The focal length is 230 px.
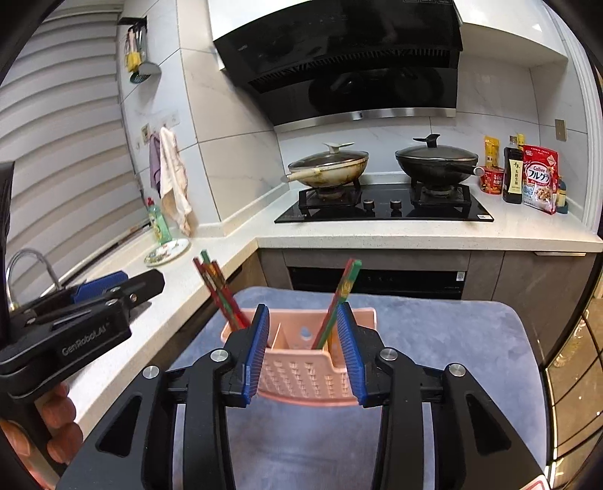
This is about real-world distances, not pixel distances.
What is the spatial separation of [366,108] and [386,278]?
74.6cm

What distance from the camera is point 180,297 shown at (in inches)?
20.74

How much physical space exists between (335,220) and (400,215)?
213 mm

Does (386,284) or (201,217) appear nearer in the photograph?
(386,284)

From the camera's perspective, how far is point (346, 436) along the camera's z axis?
0.246m

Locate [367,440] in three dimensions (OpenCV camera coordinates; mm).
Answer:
(88, 255, 233)

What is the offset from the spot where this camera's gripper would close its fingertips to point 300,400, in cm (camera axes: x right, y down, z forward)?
(-0.4, 18.5, 17.4)

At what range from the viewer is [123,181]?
0.803m

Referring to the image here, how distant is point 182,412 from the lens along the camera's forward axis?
29.7 centimetres

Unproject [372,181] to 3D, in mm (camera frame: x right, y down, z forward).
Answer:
(341, -352, 1080)

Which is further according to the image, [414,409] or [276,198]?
[276,198]

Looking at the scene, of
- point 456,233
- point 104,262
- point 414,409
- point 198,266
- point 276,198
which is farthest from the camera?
point 276,198

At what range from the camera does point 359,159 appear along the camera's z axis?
0.781 meters

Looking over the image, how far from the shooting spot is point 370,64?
66.3cm

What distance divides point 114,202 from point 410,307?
3.819ft

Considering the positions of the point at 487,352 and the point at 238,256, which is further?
the point at 238,256

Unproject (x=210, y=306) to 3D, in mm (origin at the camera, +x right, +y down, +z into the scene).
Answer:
(-248, 143, 583)

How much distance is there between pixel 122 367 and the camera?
32.5 cm

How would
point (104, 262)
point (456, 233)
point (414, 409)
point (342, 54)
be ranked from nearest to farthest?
point (414, 409), point (456, 233), point (342, 54), point (104, 262)

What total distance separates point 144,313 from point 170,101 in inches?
28.66

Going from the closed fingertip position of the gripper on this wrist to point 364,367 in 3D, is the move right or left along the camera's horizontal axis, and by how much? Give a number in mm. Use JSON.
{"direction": "right", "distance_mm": 21}

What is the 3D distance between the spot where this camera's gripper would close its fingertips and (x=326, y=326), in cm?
13.0

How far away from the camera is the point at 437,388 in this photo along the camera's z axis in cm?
6.1

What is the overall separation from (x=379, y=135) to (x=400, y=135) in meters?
0.104

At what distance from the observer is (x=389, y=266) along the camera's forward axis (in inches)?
25.91

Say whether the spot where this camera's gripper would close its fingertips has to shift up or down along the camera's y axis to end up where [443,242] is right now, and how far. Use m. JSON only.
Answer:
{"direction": "up", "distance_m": 0.064}

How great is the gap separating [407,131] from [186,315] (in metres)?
1.137
